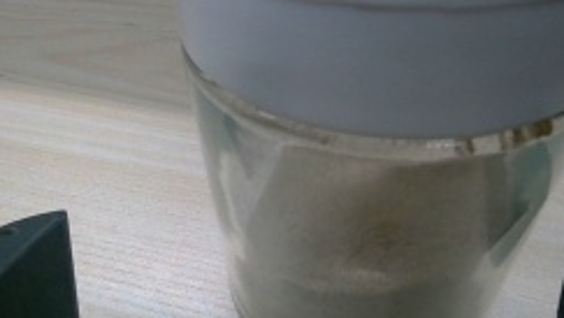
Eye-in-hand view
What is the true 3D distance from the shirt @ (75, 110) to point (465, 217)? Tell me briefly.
I can't spot any shirt.
So how far away from us is point (365, 182) in this picture? Tell me briefly.
Roughly 0.081 m from the viewpoint.
what depth is point (421, 29) at
Tell me briefly.
Point (421, 29) sits about 0.063 m away.
Point (514, 307) or the jar @ (381, 251), farther from camera? Tell me briefly.
The more distant is point (514, 307).
